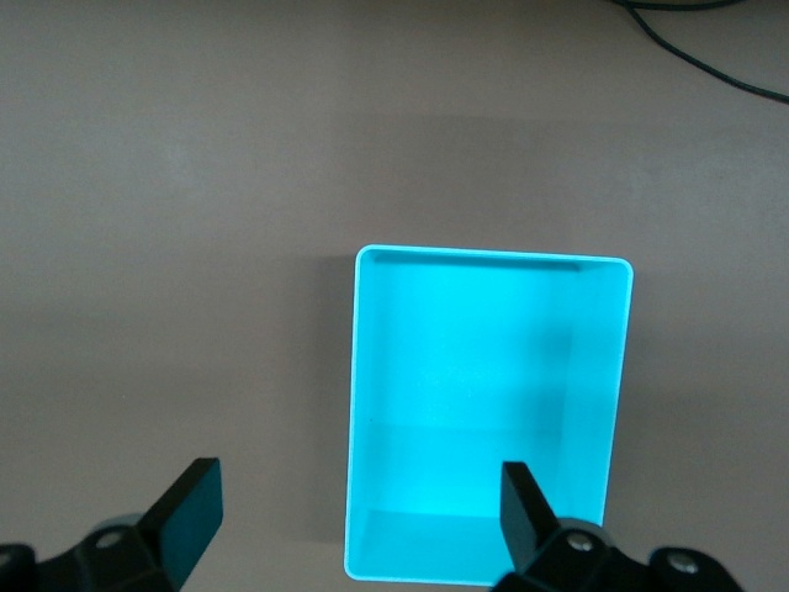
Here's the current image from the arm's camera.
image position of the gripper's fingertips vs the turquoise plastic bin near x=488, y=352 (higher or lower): lower
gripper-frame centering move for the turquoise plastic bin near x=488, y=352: right 0.11 m / down 0.04 m
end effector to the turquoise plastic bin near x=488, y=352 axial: 0.35 m
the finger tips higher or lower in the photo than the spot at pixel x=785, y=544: higher
